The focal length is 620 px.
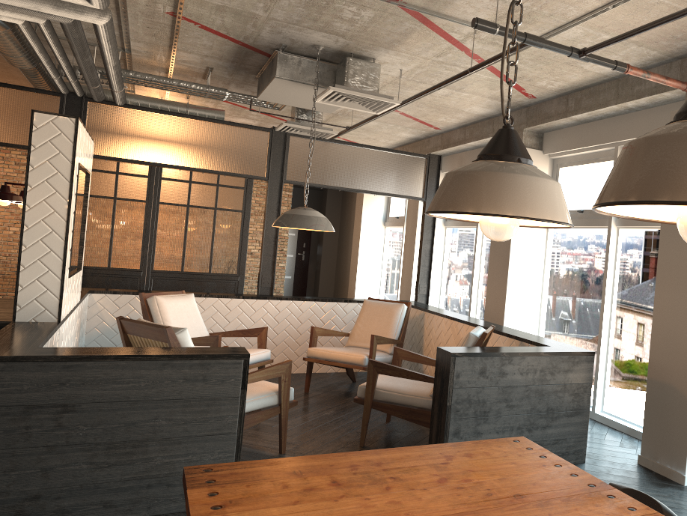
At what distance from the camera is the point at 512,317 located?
654cm

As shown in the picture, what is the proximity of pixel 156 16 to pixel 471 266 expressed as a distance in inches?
187

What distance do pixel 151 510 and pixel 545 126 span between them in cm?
482

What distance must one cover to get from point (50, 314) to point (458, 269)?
545 centimetres

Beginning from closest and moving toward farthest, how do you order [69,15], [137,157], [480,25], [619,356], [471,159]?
[480,25] < [69,15] < [619,356] < [137,157] < [471,159]

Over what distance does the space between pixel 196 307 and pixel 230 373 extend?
2.75 meters

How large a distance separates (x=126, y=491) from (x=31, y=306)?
5.00ft

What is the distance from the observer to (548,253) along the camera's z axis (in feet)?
21.7

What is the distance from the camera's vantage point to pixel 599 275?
5700mm

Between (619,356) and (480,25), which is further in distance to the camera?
(619,356)

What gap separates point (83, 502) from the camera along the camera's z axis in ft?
11.5

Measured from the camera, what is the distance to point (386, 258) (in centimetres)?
1189

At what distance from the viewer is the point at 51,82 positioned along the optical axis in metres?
7.53

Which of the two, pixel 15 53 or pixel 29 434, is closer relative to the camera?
pixel 29 434

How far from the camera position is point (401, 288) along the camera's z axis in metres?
9.60

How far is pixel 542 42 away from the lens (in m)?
3.54

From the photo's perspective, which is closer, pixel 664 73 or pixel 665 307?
pixel 665 307

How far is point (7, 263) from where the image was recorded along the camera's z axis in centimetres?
1173

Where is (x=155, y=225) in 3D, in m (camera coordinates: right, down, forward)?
(-2.19, -0.40, 8.60)

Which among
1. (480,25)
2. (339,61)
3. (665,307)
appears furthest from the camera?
(339,61)

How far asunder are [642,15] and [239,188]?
6.08 m

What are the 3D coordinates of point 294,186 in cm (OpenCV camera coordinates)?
(-104, -163, 1521)

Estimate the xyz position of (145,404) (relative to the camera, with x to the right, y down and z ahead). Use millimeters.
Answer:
(-944, 735, 3554)
